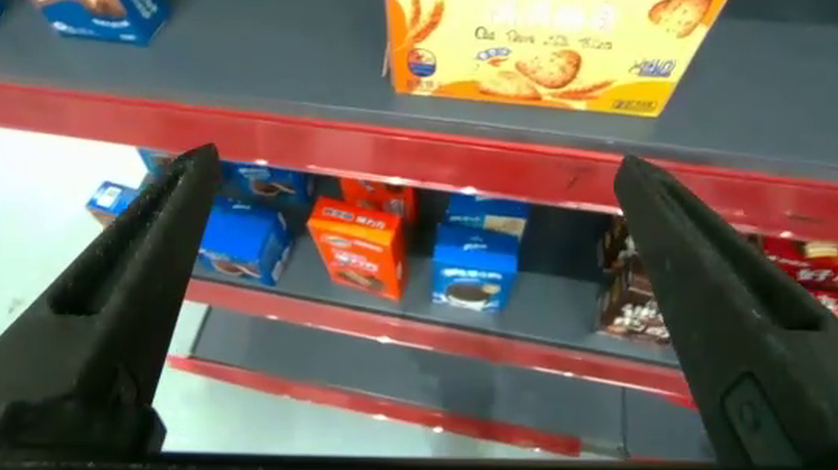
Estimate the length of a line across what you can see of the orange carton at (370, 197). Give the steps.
True span ≈ 10.4 cm
Endpoints: (342, 192), (414, 206)
Apparent span = sqrt((414 - 342)^2 + (206 - 192)^2) = 73 px
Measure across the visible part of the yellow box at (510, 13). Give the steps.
True span ≈ 17.0 cm
Endpoints: (388, 13), (718, 13)
Apparent span = 718 - 388 = 330 px
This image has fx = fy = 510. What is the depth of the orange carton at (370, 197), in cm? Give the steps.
Depth = focal length * true span / apparent span = 510 * 10.4 / 73 = 72.7 cm
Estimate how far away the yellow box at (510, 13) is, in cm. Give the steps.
Depth = focal length * true span / apparent span = 510 * 17.0 / 330 = 26.3 cm
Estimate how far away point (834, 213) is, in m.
0.299
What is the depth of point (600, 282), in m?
0.696
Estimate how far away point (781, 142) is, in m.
0.303
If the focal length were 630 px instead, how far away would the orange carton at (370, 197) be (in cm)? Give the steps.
Depth = focal length * true span / apparent span = 630 * 10.4 / 73 = 89.8 cm
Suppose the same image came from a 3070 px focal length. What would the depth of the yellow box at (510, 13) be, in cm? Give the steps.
Depth = focal length * true span / apparent span = 3070 * 17.0 / 330 = 158.2 cm
